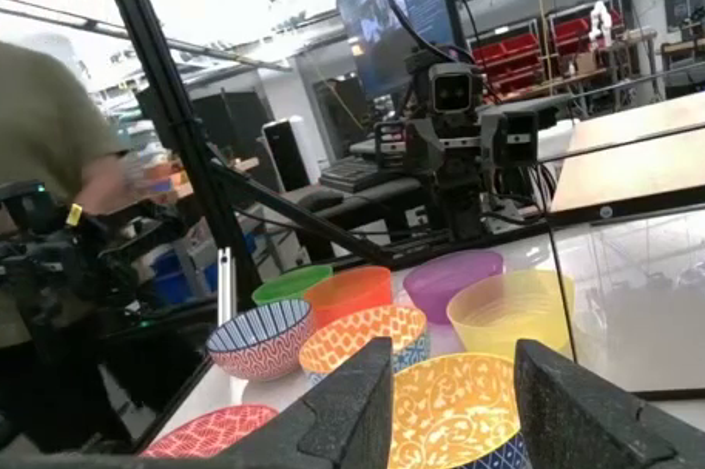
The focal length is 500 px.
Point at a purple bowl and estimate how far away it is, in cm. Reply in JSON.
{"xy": [438, 280], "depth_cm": 62.0}
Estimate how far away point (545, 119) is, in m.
0.546
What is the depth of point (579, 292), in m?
0.581
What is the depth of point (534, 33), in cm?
391.8
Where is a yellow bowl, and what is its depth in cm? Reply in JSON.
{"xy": [480, 457], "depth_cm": 27.4}
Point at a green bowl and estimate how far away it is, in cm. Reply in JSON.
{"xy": [298, 280], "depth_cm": 76.6}
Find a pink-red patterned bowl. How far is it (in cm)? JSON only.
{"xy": [253, 346], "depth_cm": 53.1}
